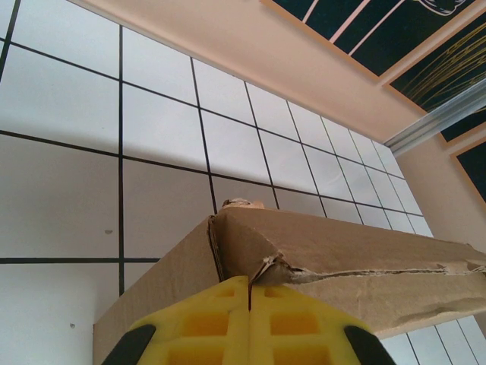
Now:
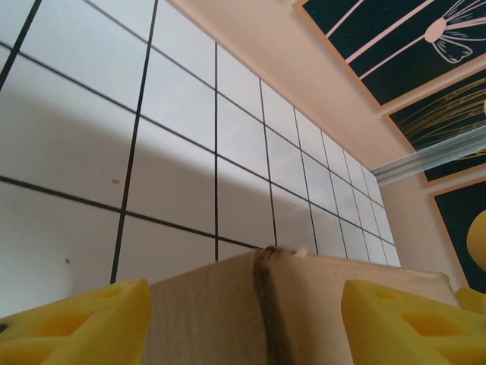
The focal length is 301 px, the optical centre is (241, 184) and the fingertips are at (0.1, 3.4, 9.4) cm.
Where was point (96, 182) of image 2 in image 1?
[89, 238]
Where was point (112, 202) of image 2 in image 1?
[108, 255]
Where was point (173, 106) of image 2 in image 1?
[156, 136]
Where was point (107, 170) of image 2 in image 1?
[98, 222]
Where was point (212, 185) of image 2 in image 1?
[210, 206]
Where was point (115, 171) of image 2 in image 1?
[106, 220]
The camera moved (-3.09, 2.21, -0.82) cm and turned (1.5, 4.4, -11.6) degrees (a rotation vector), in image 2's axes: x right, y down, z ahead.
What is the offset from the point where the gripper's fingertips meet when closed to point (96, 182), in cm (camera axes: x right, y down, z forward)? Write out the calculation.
Same point in image 1: (89, 238)
Lens distortion: small
With the camera's turn undone = (89, 238) rotated by (-1.5, -4.4, 11.6) degrees = (49, 213)
Disparity in x = 49 - 96 = -47 px
Pixels from centre = 49 - 241 = -192 px
Depth = (focal length * move right - pixels from centre * move ahead) / disparity = (301 * (-3.09) - (-192) * (-0.82)) / (-47) = (-930.09 - 157.44) / (-47) = -1087.53 / (-47) = 23.1 cm
Right of the camera = (x - centre x) * depth / focal length = (96 - 241) * 23.1 / 301 = -11.1 cm
Down from the camera = (y - centre y) * depth / focal length = (182 - 184) * 23.1 / 301 = -0.2 cm
From the fingertips = (right, down, depth) - fingertips = (-11.1, -0.2, 23.1) - (0.1, 3.4, 9.4) = (-11.2, -3.6, 13.7) cm
Is that point where the fingertips would close? no
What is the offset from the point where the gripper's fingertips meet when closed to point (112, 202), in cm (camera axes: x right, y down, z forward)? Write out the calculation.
Same point in image 1: (108, 255)
Lens distortion: small
With the camera's turn undone = (108, 255) rotated by (-1.5, -4.4, 11.6) degrees = (66, 234)
Disparity in x = 66 - 112 = -46 px
Pixels from centre = 66 - 241 = -175 px
Depth = (focal length * move right - pixels from centre * move ahead) / disparity = (301 * (-3.09) - (-175) * (-0.82)) / (-46) = (-930.09 - 143.5) / (-46) = -1073.59 / (-46) = 23.3 cm
Right of the camera = (x - centre x) * depth / focal length = (112 - 241) * 23.3 / 301 = -10.0 cm
Down from the camera = (y - centre y) * depth / focal length = (202 - 184) * 23.3 / 301 = 1.4 cm
From the fingertips = (right, down, depth) - fingertips = (-10.0, 1.4, 23.3) - (0.1, 3.4, 9.4) = (-10.1, -2.0, 13.9) cm
Is that point where the fingertips would close? no
